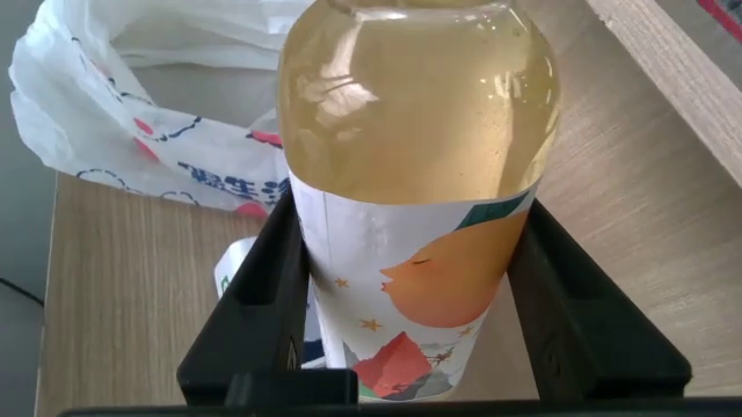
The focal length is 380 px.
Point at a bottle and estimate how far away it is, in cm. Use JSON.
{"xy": [419, 92], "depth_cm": 7.2}
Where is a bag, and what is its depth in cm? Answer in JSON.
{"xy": [104, 133], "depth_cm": 27.0}
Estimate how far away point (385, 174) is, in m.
0.074
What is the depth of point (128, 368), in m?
0.232
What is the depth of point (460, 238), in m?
0.082
